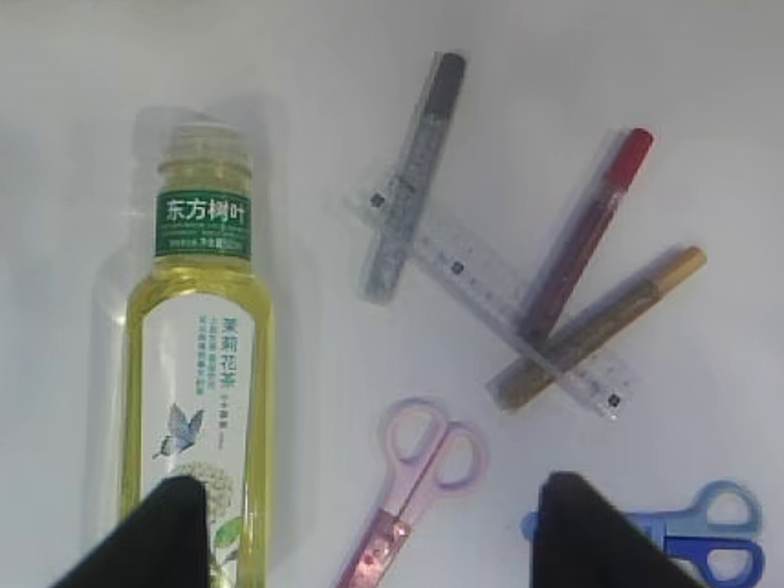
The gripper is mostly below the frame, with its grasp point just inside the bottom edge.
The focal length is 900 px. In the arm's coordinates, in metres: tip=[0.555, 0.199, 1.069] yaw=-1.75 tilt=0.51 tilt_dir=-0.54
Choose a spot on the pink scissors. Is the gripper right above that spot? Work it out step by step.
Pink scissors: at (422, 475)
Spot straight below the gripper: (248, 451)
Error right in the image ~ 0.086 m
Error up in the image ~ -0.016 m
Image right, in the arm's axes = (cos(yaw), sin(yaw)) = (cos(-1.75), sin(-1.75)) = (-0.178, -0.984)
Image up, in the arm's axes = (-sin(yaw), cos(yaw)) = (0.984, -0.178)
Move = error right * image right + error up * image up = 0.086 * (-0.178, -0.984) + (-0.016) * (0.984, -0.178) = (-0.031, -0.082) m
Goal = tip + move = (0.555, 0.199) + (-0.031, -0.082) = (0.524, 0.117) m
Distance to move = sqrt((-0.031)**2 + (-0.082)**2) = 0.088 m
Lined up (within 0.02 m)? 0.088 >= 0.02, so no
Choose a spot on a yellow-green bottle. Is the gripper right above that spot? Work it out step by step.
Yellow-green bottle: at (198, 312)
Spot straight below the gripper: (248, 451)
Error right in the image ~ -0.021 m
Error up in the image ~ 0.055 m
Image right, in the arm's axes = (cos(yaw), sin(yaw)) = (cos(-1.75), sin(-1.75)) = (-0.178, -0.984)
Image up, in the arm's axes = (-sin(yaw), cos(yaw)) = (0.984, -0.178)
Move = error right * image right + error up * image up = -0.021 * (-0.178, -0.984) + 0.055 * (0.984, -0.178) = (0.058, 0.011) m
Goal = tip + move = (0.555, 0.199) + (0.058, 0.011) = (0.613, 0.210) m
Distance to move = sqrt(0.058**2 + 0.011**2) = 0.059 m
Lined up (within 0.02 m)? 0.059 >= 0.02, so no
